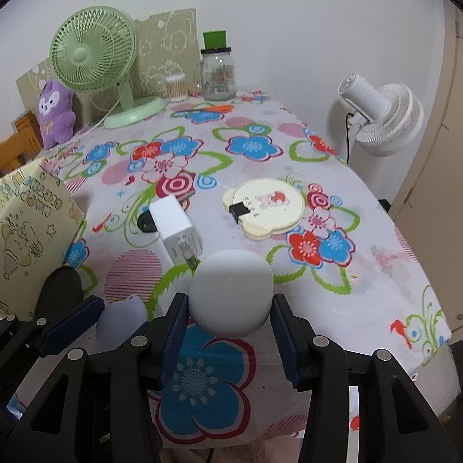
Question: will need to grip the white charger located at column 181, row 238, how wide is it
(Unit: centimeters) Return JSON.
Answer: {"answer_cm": 2.6}

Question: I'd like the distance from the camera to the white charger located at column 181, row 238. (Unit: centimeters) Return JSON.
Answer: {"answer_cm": 16.4}

